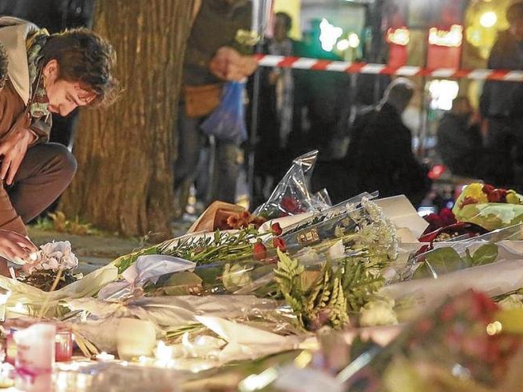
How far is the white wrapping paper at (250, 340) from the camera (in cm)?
370.7
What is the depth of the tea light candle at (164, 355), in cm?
377.9
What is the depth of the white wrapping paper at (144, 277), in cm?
420.7
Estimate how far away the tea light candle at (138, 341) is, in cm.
385.0
